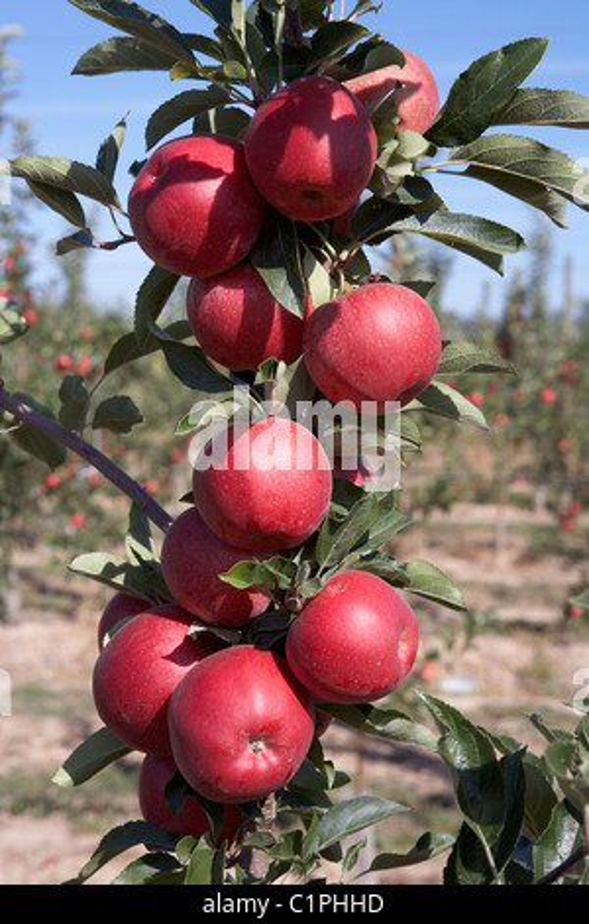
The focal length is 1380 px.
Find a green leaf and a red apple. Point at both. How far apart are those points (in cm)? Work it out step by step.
Green leaf: at (470, 767), depth ≈ 72.3 cm
Red apple: at (240, 724), depth ≈ 70.1 cm
Difference in the image plane ≈ 12.3 cm
Depth difference = 72.3 − 70.1 = 2.2 cm
Distance = √(difference in the image plane² + depth difference²) = √(12.3² + 2.2²) = 12.5 cm
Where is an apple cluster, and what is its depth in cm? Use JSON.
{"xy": [264, 461], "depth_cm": 70.6}
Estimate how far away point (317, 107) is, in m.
0.70
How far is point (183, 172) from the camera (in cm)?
71.8
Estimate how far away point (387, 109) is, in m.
0.75
